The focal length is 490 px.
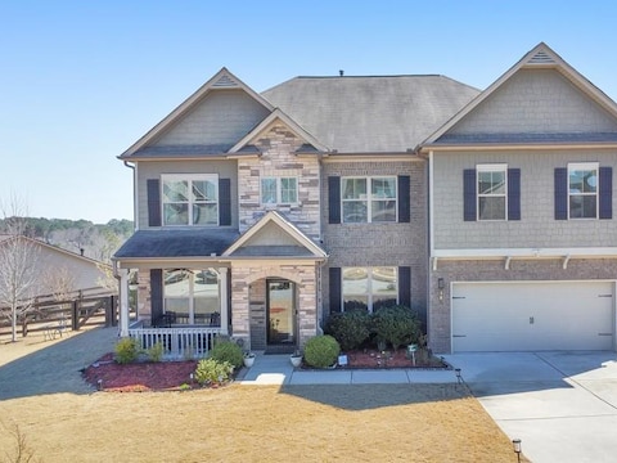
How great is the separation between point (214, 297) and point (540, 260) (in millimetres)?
10681

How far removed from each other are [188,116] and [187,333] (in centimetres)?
730

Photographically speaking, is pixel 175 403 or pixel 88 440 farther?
pixel 175 403

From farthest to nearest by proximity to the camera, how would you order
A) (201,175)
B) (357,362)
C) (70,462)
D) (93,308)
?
(93,308) → (201,175) → (357,362) → (70,462)

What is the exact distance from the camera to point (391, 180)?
16338 mm

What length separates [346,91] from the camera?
63.7 feet

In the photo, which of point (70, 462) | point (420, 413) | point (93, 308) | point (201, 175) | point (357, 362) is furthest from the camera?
point (93, 308)

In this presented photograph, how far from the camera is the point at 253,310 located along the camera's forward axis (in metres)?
16.0

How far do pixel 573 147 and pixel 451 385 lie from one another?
808cm

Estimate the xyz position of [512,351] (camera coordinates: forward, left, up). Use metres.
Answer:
(15.03, -6.42, -3.79)

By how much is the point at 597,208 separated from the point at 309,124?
9937mm

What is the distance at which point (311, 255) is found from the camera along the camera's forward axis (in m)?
14.7

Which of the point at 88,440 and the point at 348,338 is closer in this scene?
the point at 88,440

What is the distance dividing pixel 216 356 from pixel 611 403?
9.81 metres

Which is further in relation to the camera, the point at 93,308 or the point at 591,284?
the point at 93,308

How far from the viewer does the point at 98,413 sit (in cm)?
1099

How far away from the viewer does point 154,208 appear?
1704cm

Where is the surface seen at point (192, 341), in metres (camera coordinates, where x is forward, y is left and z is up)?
(15.66, 3.62, -3.44)

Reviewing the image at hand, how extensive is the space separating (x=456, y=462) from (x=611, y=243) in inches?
394

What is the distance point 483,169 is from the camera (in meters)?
14.7

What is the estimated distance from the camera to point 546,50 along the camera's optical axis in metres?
14.4

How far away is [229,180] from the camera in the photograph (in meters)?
16.8

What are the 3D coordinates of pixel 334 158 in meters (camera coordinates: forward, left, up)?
(16.21, -0.88, 2.40)
